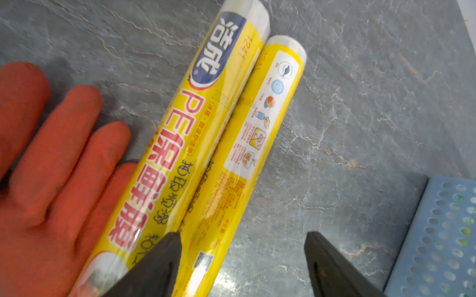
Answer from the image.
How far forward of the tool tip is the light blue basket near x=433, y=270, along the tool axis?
I'd say 6.3 centimeters.
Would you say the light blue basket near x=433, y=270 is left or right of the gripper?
Right, as far as I can tell.
